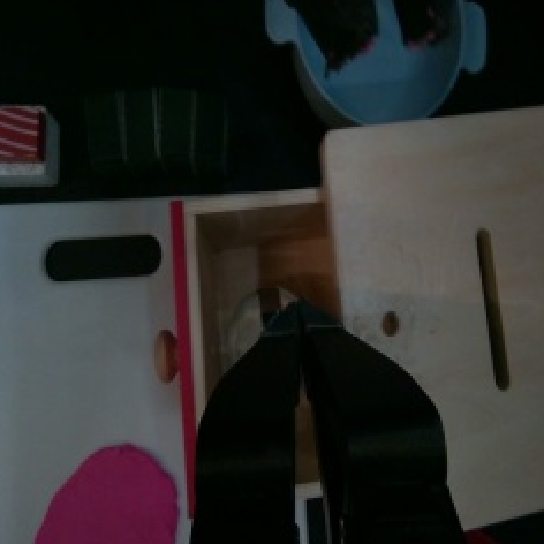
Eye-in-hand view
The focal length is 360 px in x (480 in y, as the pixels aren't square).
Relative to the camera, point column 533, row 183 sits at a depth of 17.7 cm.
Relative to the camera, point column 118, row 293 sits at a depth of 25.9 cm.
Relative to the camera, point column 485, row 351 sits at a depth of 16.6 cm.
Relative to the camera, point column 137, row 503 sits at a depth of 24.5 cm.
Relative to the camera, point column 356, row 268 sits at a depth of 16.6 cm.
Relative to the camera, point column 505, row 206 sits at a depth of 17.5 cm.
